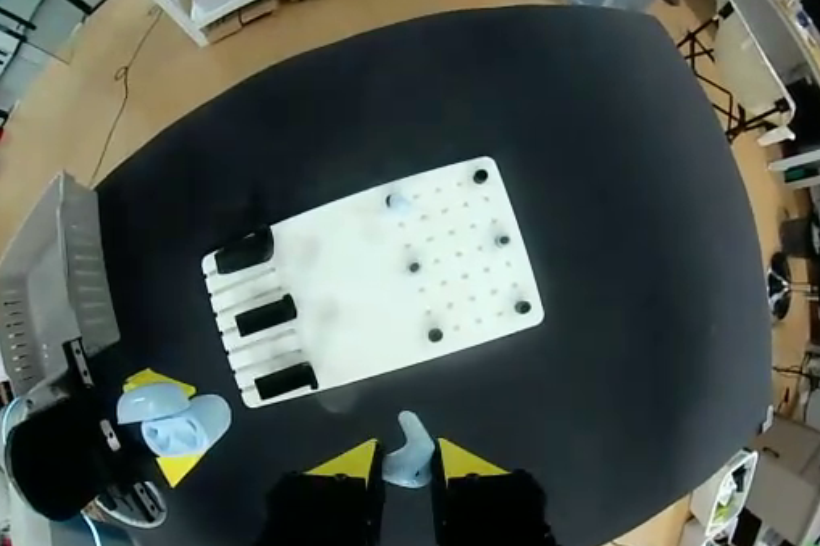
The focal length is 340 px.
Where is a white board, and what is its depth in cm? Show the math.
Location: (414, 258)
Opposite edges: (344, 198), (397, 369)
Size in the image = sqrt((397 - 344)^2 + (369 - 198)^2) = 179 px
True size ≈ 15.8 cm
Depth = focal length * true size / size in the image = 340 * 15.8 / 179 = 30.0 cm
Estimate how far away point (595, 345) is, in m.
0.303
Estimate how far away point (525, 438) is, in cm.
31.1
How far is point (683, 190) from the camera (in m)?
0.286
